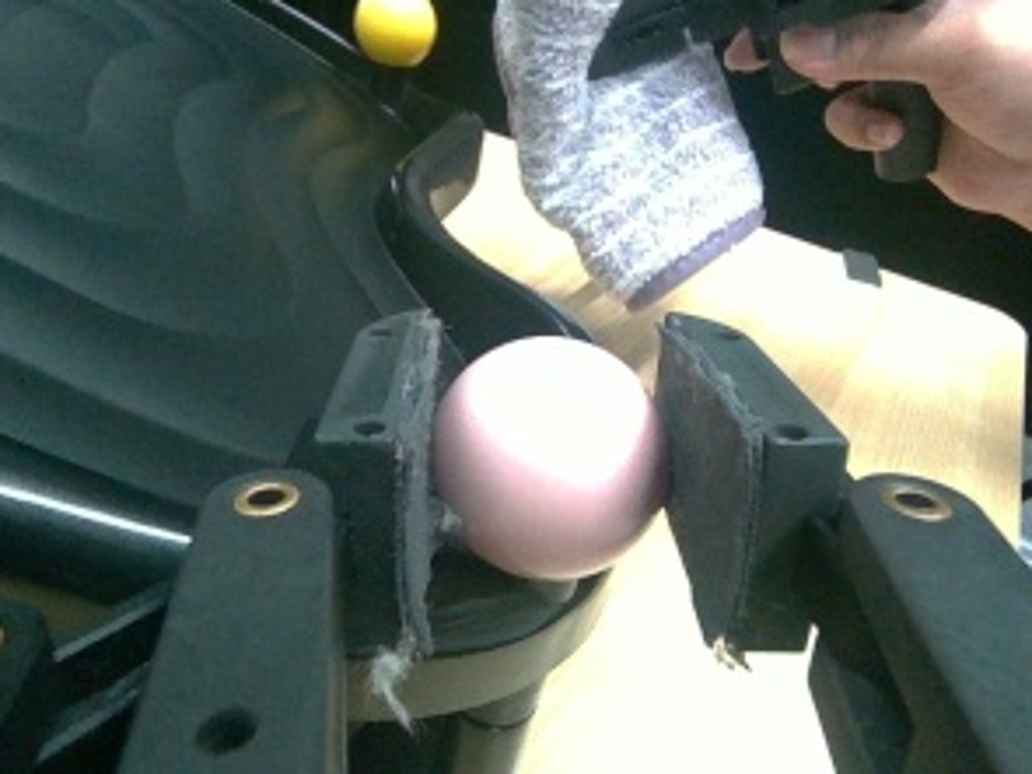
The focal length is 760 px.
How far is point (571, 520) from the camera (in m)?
0.093
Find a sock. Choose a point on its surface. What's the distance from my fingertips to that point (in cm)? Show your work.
Where the fingertips would meet: pixel (540, 405), depth ~ 11.4 cm
Sock: pixel (634, 145), depth ~ 28.0 cm
Forward = object depth - fingertip depth = 28.0 - 11.4 = 16.6 cm
Right of the fingertips ~ 4.9 cm
Down from the fingertips ~ -8.5 cm
Total distance = sqrt(forward**2 + right**2 + down**2) = sqrt(16.6**2 + 4.9**2 + (-8.5)**2) = 19.3 cm
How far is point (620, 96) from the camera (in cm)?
27.6
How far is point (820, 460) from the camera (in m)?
0.073
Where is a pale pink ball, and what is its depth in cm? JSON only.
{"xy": [547, 474], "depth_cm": 9.4}
